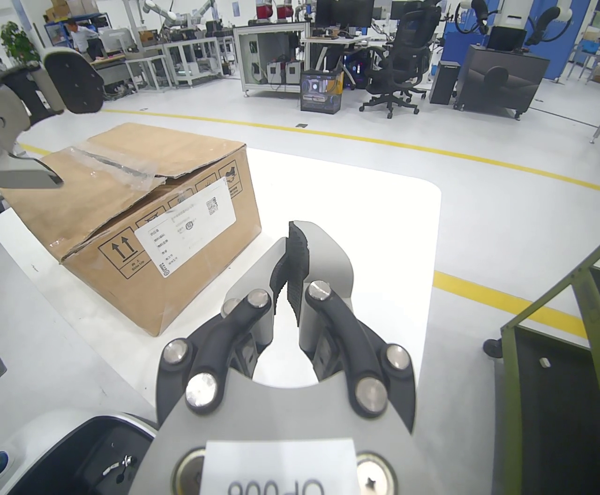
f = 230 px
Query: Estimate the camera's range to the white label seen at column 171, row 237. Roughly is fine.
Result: 26 cm
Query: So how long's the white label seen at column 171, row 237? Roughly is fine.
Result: 12 cm
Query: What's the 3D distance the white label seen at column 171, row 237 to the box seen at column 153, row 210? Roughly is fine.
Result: 4 cm
